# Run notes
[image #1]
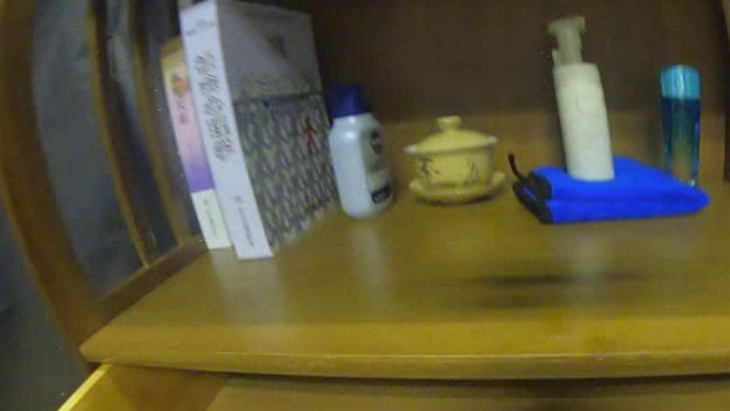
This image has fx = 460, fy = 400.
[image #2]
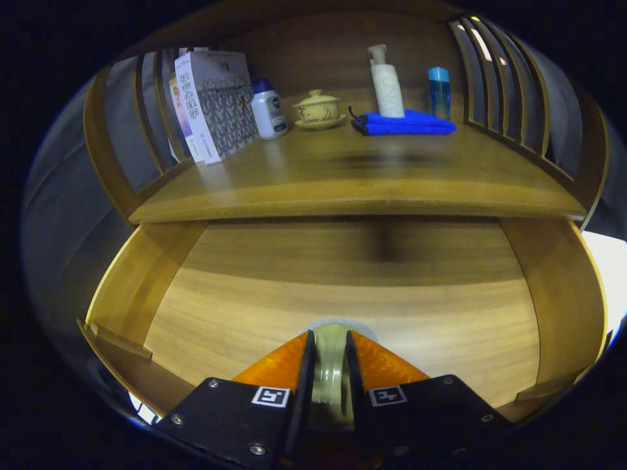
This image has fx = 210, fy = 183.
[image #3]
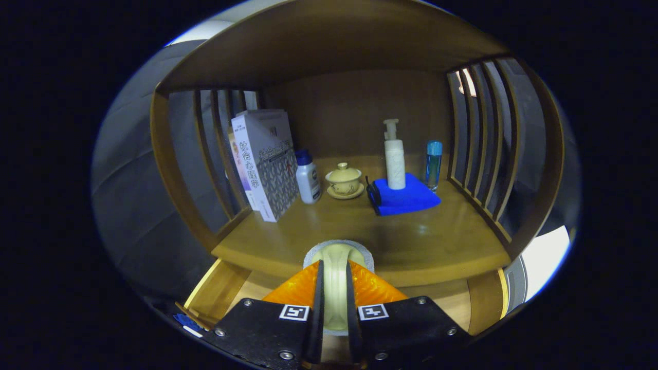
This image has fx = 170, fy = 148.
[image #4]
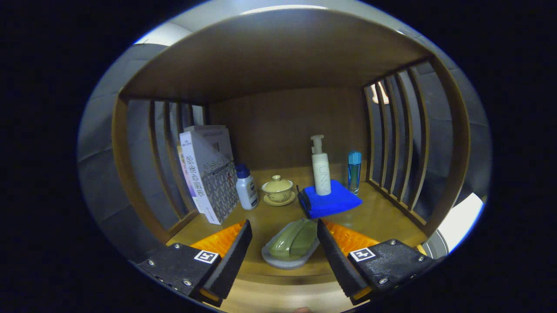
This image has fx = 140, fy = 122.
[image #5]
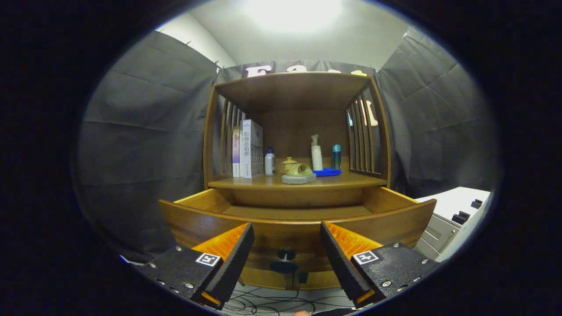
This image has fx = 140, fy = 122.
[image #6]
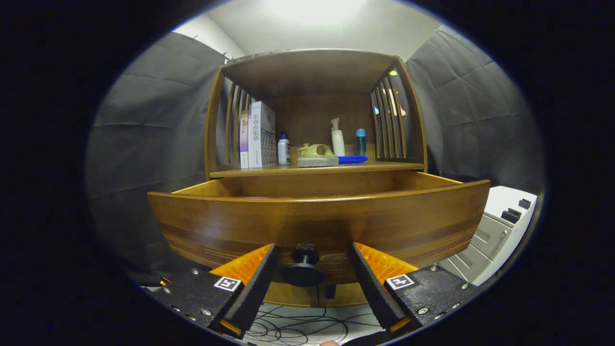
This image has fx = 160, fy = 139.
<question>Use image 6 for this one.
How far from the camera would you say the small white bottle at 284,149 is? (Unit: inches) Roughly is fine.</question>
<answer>21 inches</answer>
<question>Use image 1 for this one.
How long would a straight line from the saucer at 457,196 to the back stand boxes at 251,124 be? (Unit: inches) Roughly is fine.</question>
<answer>7 inches</answer>
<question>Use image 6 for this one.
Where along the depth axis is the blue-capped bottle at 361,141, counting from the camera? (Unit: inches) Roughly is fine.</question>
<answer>22 inches</answer>
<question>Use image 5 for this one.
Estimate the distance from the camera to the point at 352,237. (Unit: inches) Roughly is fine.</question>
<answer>4 inches</answer>
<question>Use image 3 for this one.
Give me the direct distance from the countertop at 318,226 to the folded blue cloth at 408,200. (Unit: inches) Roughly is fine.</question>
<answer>7 inches</answer>
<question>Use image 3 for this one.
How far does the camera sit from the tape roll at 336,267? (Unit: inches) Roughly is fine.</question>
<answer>5 inches</answer>
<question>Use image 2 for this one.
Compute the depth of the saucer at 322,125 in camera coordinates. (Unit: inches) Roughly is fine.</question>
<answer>12 inches</answer>
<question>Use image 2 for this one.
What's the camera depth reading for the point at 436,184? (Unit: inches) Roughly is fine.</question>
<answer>5 inches</answer>
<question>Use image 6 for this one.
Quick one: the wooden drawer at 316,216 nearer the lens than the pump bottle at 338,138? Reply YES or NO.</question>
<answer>YES</answer>
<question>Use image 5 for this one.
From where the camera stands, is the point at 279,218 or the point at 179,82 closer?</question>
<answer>the point at 279,218</answer>
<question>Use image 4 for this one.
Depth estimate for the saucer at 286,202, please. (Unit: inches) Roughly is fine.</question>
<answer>14 inches</answer>
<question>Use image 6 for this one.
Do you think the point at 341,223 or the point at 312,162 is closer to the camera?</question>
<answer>the point at 341,223</answer>
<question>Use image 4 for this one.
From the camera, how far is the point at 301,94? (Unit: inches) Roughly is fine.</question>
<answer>15 inches</answer>
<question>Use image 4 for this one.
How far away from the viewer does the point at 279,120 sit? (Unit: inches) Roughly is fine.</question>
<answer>16 inches</answer>
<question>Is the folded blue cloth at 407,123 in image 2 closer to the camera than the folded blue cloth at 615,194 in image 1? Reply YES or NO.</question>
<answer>YES</answer>
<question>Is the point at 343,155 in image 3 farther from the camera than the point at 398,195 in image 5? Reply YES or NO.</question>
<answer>YES</answer>
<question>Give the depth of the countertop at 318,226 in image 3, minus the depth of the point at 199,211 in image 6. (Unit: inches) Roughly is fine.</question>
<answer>6 inches</answer>
